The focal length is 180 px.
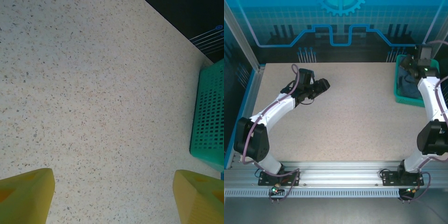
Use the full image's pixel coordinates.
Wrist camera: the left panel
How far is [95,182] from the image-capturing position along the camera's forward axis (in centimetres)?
29.7

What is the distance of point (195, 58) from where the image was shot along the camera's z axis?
57.7cm

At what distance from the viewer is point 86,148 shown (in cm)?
29.3

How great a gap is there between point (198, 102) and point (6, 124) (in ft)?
1.630

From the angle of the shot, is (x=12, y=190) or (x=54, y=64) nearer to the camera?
(x=12, y=190)

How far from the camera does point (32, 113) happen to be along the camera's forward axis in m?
0.243

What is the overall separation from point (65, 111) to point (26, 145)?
2.88 inches

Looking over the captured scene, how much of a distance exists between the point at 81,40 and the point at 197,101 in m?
0.398

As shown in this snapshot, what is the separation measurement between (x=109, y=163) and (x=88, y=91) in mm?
130

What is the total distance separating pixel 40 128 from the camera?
9.76 inches

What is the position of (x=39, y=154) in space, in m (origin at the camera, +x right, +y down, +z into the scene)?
(-0.098, 0.057, 0.244)

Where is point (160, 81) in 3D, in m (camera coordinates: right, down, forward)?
(0.117, -0.074, 0.440)

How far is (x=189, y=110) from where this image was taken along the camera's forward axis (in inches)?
20.43

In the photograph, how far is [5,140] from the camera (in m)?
0.219

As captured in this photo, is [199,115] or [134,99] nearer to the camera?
[134,99]

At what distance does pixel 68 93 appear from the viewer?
0.919ft
